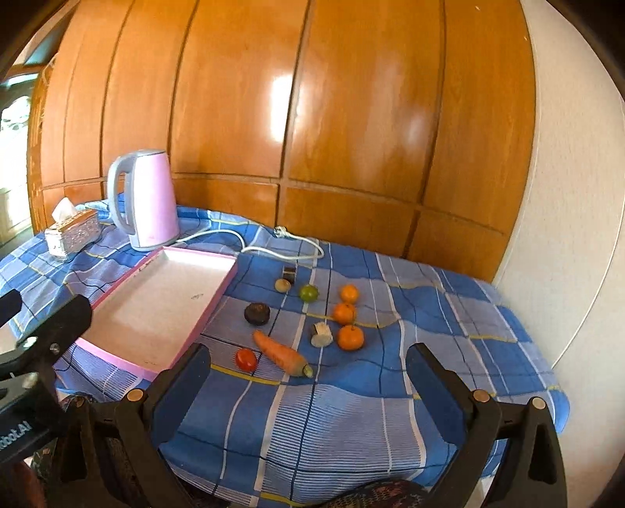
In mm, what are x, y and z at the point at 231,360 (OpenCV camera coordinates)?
(-98, 114, 284)

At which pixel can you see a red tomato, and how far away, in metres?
(246,359), 0.267 metres

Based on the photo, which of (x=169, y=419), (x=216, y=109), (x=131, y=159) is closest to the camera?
(x=169, y=419)

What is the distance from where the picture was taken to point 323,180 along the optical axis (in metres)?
0.606

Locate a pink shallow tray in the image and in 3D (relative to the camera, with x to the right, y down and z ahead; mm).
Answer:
[117, 361], at (-232, 109, 209)

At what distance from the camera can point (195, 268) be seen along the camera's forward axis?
1.492 feet

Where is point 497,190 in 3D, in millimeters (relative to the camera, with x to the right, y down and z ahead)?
(587, -254, 536)

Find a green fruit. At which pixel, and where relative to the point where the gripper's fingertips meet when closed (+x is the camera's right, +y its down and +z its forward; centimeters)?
(308, 293), offset (0.1, 0.0, 29.2)

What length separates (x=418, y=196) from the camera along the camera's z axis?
23.32 inches

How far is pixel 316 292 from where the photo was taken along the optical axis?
42.7 centimetres

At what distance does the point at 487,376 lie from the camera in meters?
0.296

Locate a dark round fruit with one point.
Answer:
(257, 314)

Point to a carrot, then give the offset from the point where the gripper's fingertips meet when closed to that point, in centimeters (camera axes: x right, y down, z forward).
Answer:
(282,353), offset (-3.2, 6.4, 15.5)

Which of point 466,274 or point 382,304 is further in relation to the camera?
point 466,274

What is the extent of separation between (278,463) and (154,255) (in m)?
0.441

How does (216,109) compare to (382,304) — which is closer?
(382,304)

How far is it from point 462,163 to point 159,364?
0.804 m

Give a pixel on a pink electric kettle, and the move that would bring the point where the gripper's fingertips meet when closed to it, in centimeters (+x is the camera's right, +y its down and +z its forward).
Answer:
[146, 201], offset (-36.7, -19.7, 31.2)

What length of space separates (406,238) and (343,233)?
186 mm

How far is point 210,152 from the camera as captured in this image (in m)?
0.588

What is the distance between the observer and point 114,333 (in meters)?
0.261

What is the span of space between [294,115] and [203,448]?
68.4 centimetres

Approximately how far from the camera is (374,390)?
0.887 ft
